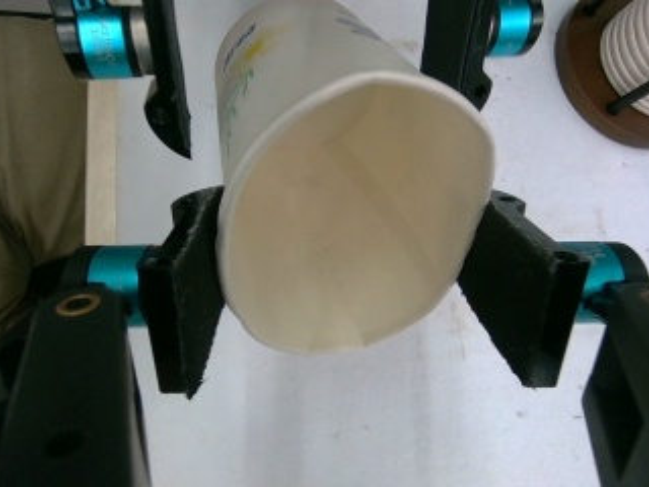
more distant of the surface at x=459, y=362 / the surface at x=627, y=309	The surface at x=459, y=362
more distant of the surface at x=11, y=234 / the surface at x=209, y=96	The surface at x=11, y=234
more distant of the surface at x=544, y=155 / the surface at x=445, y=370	The surface at x=544, y=155
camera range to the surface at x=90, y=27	9.8 cm
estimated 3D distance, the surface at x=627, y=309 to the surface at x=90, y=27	12.0 cm
